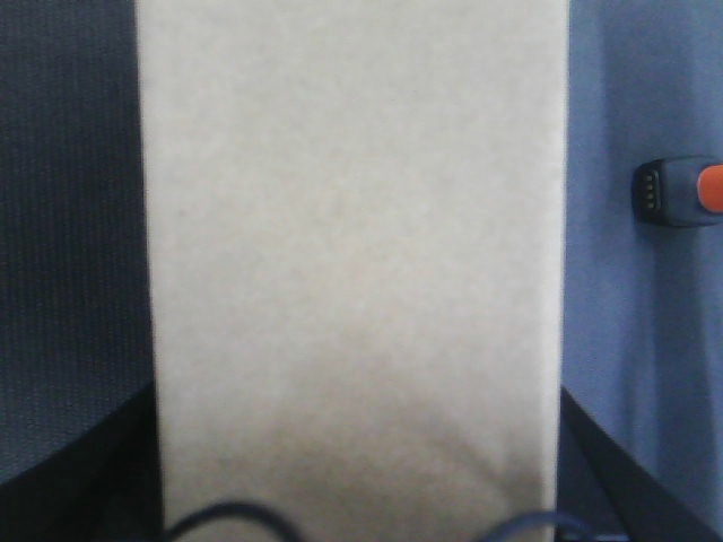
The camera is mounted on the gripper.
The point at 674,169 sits thirty-three centimetres from the camera.
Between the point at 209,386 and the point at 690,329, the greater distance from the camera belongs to the point at 690,329.
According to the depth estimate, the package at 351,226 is seven centimetres from the camera.
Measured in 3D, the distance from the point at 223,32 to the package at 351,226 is three centimetres.
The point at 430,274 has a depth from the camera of seven centimetres.
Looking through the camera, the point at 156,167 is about seven centimetres away.
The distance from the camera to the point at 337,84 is seven centimetres.
